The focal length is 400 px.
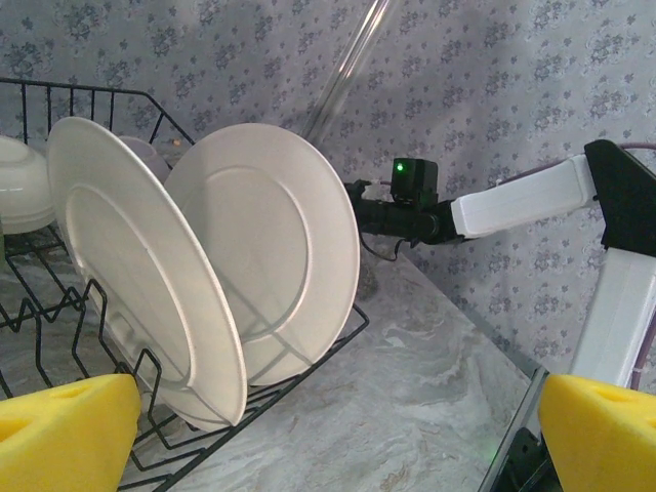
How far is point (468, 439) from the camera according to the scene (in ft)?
1.78

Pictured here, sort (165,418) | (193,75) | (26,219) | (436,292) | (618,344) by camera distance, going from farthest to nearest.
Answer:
(436,292) > (193,75) > (618,344) > (26,219) > (165,418)

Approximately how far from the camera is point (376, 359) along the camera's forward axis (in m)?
0.57

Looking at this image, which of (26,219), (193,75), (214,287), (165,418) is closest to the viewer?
(214,287)

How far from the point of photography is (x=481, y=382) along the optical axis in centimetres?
65.1

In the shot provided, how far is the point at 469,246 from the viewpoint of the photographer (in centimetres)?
83.7

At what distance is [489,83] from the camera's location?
2.501ft

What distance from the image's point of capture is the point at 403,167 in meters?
0.62

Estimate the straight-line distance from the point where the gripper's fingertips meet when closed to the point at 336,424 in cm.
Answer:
40.3

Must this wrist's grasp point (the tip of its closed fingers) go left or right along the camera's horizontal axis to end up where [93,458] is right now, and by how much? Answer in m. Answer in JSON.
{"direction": "left", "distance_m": 0.048}

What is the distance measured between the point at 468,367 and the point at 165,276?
0.57 meters

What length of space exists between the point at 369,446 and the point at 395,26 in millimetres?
808

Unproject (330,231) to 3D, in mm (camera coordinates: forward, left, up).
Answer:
(338, 2, 13)

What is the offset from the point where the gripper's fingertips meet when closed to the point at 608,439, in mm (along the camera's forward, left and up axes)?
(-22, -48, 1)

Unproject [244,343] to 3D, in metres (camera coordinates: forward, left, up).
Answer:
(0.376, 0.083, -0.091)

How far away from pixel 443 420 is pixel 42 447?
0.56 metres

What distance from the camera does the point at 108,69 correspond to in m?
0.58

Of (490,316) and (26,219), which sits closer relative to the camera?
(26,219)

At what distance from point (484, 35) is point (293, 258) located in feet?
2.15

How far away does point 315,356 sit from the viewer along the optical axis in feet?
1.12

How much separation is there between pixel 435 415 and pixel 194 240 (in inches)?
18.09

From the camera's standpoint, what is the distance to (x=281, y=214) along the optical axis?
14.07 inches

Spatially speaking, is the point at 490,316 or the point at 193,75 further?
the point at 490,316

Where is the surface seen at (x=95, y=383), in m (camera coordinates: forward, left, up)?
(0.083, 0.049, -0.029)

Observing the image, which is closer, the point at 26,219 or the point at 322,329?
the point at 322,329

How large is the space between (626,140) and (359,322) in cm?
53.1

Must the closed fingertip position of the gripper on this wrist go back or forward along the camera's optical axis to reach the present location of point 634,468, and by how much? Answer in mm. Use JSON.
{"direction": "back", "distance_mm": 28}
